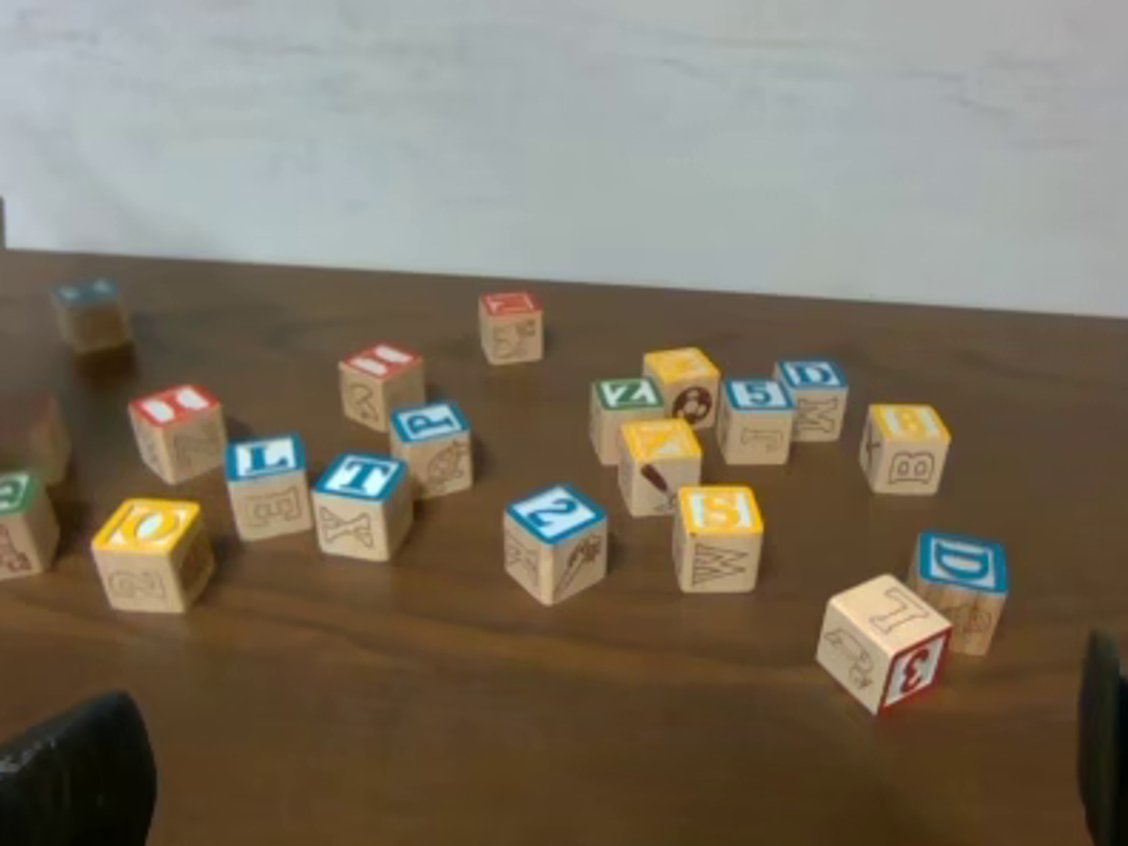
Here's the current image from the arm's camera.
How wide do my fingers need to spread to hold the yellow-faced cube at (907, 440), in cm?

Around 3.7 cm, I'd say.

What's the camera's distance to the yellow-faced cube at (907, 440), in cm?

I'd estimate 40.5 cm.

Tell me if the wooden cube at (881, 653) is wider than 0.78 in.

yes

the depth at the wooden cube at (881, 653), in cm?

It's about 30.1 cm away.

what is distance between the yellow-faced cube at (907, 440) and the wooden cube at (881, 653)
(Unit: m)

Approximately 0.132 m.

